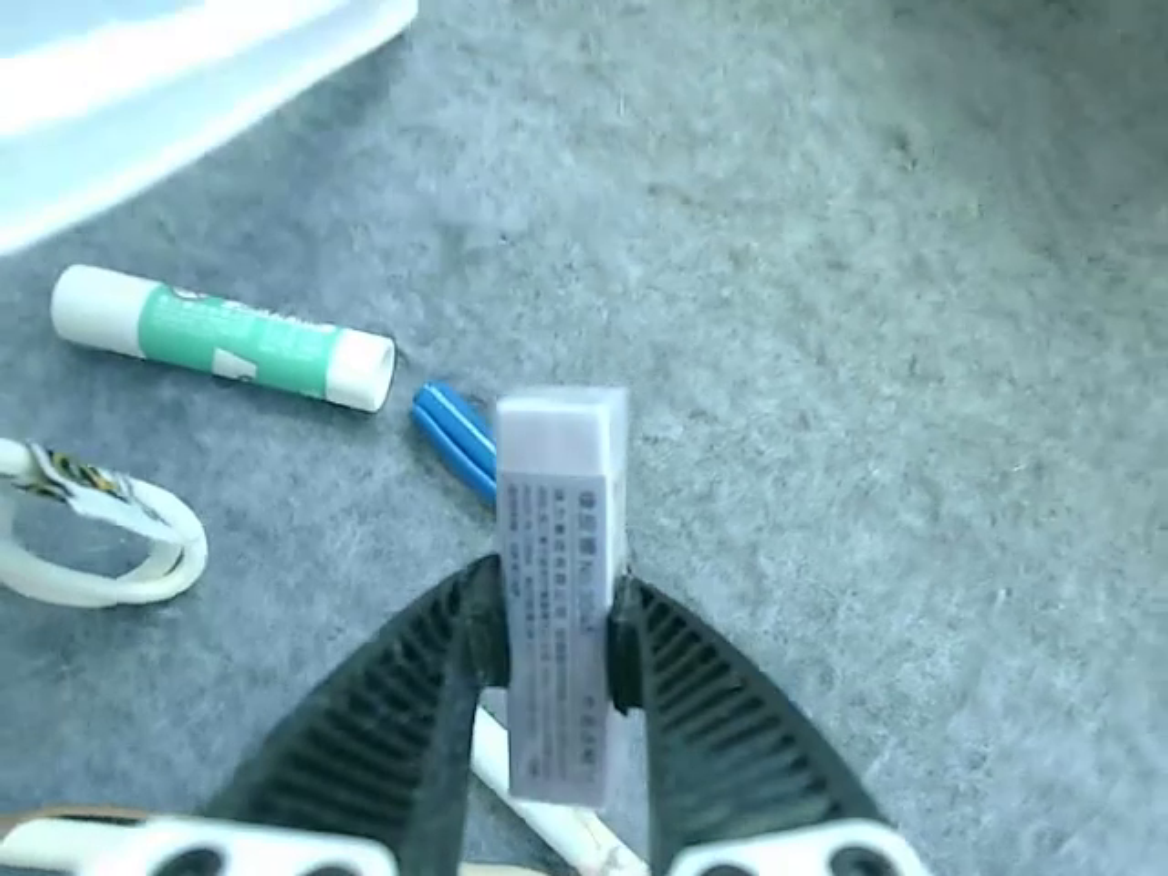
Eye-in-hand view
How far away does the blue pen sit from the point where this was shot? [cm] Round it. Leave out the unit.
21

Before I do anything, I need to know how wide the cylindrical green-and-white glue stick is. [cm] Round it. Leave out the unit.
2

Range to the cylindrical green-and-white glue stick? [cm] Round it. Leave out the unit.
20

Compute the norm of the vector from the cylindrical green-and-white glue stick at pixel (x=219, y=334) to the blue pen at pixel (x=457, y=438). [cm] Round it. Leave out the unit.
6

